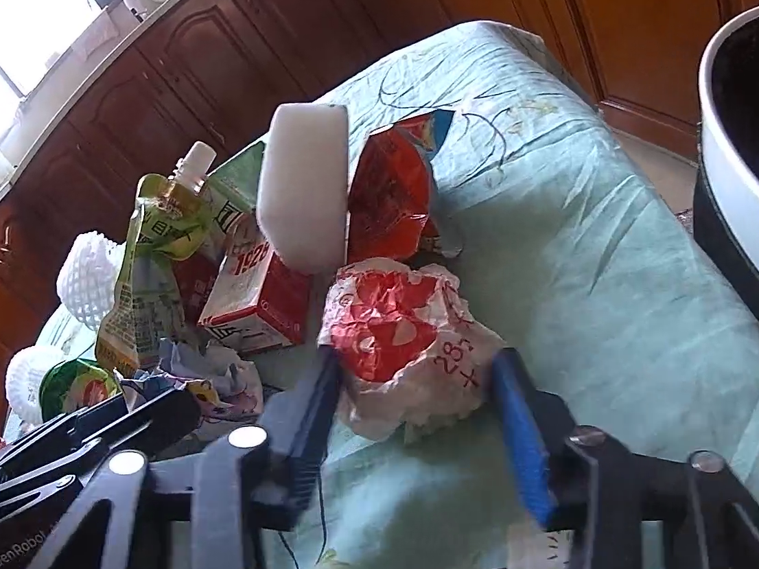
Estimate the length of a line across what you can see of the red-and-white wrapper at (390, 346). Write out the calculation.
Physical span ≈ 3.9 cm
Edges: (341, 359), (479, 323)
Apparent span = √((479 − 341)² + (359 − 323)²) = 143 px
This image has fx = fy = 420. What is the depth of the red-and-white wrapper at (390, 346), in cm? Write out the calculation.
Distance = focal length × physical span / apparent span = 420 × 3.9 / 143 = 11.5 cm
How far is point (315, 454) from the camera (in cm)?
8.3
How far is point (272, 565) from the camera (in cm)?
11.7
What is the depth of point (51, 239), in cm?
111.3
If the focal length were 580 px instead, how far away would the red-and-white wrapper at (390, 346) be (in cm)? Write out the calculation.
Distance = focal length × physical span / apparent span = 580 × 3.9 / 143 = 15.8 cm
